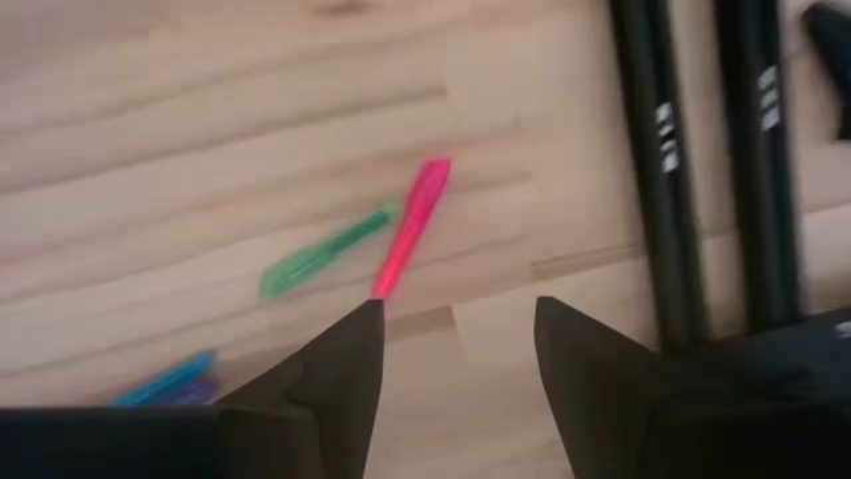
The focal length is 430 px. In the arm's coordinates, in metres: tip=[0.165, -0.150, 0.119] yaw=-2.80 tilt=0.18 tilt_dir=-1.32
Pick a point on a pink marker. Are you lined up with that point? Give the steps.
Pink marker: at (411, 228)
Spot straight below the gripper: (436, 229)
Gap right in the image ≈ -0.015 m
Gap up in the image ≈ 0.003 m
Image right, in the arm's axes = (cos(yaw), sin(yaw)) = (cos(-2.80), sin(-2.80)) = (-0.942, -0.335)
Image up, in the arm's axes = (-sin(yaw), cos(yaw)) = (0.335, -0.942)
Move = gap right × image right + gap up × image up = -0.015 × (-0.942, -0.335) + 0.003 × (0.335, -0.942) = (0.015, 0.002) m
Goal = tip + move = (0.165, -0.150) + (0.015, 0.002) = (0.180, -0.148) m
Distance to move = √(0.015² + 0.002²) = 0.015 m
Lined up (within 0.02 m)? 0.015 < 0.02, so yes
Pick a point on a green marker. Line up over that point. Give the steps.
Green marker: at (326, 253)
Spot straight below the gripper: (436, 229)
Gap right in the image ≈ -0.063 m
Gap up in the image ≈ -0.013 m
Image right, in the arm's axes = (cos(yaw), sin(yaw)) = (cos(-2.80), sin(-2.80)) = (-0.942, -0.335)
Image up, in the arm's axes = (-sin(yaw), cos(yaw)) = (0.335, -0.942)
Move = gap right × image right + gap up × image up = -0.063 × (-0.942, -0.335) + (-0.013) × (0.335, -0.942) = (0.055, 0.033) m
Goal = tip + move = (0.165, -0.150) + (0.055, 0.033) = (0.220, -0.117) m
Distance to move = √(0.055² + 0.033²) = 0.064 m
Lined up to begin with (within 0.02 m)? 0.064 ≥ 0.02, so no
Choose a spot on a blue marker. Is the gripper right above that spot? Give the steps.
Blue marker: at (168, 379)
Spot straight below the gripper: (436, 229)
Gap right in the image ≈ -0.154 m
Gap up in the image ≈ -0.084 m
Image right, in the arm's axes = (cos(yaw), sin(yaw)) = (cos(-2.80), sin(-2.80)) = (-0.942, -0.335)
Image up, in the arm's axes = (-sin(yaw), cos(yaw)) = (0.335, -0.942)
Move = gap right × image right + gap up × image up = -0.154 × (-0.942, -0.335) + (-0.084) × (0.335, -0.942) = (0.117, 0.131) m
Goal = tip + move = (0.165, -0.150) + (0.117, 0.131) = (0.282, -0.019) m
Distance to move = √(0.117² + 0.131²) = 0.176 m
Lined up (within 0.02 m)? 0.176 ≥ 0.02, so no
